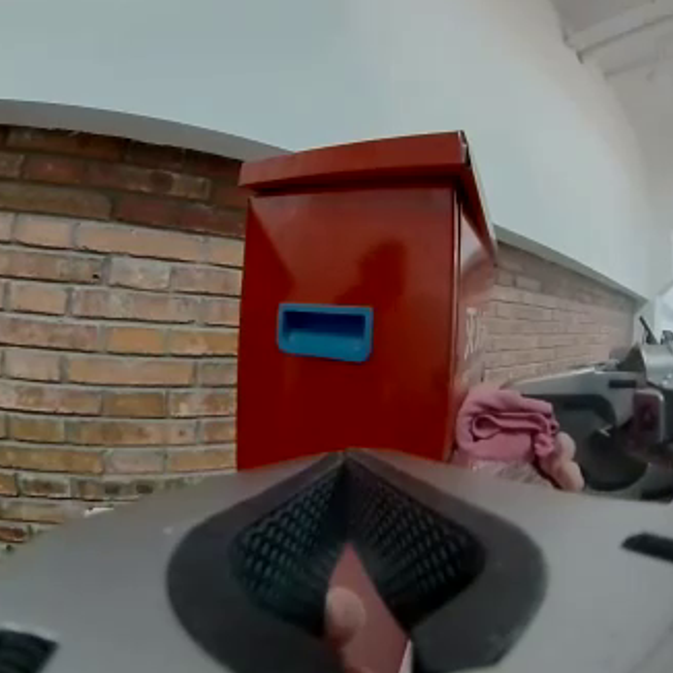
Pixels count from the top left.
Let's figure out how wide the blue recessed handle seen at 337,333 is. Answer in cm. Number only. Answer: 3.7
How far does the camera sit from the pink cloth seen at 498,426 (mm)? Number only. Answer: 204
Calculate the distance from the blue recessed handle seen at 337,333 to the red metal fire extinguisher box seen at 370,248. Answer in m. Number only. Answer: 0.063
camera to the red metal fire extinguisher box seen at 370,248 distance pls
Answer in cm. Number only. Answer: 20.7
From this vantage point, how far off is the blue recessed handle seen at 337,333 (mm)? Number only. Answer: 218
